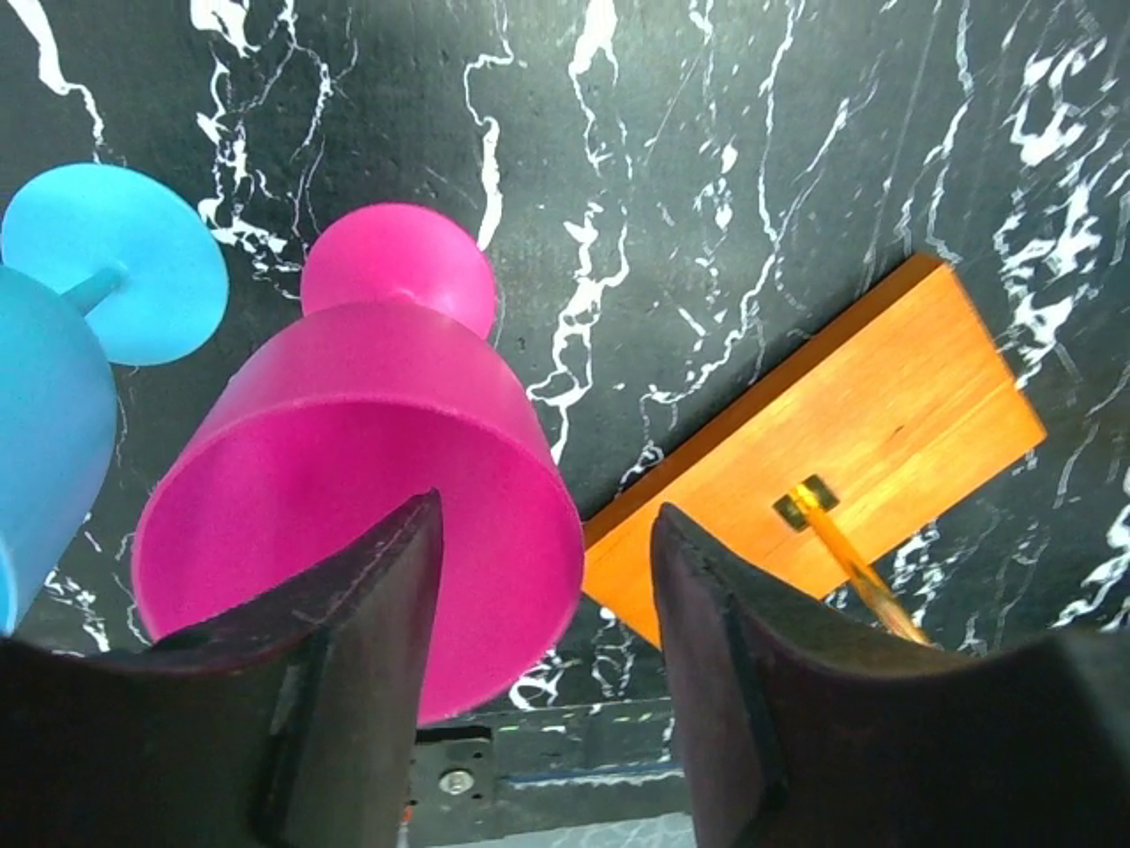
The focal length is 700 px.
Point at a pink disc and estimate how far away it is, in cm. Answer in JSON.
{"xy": [385, 251], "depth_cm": 25.7}
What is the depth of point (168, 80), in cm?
22.5
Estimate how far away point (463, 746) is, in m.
0.406
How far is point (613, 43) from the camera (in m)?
0.239
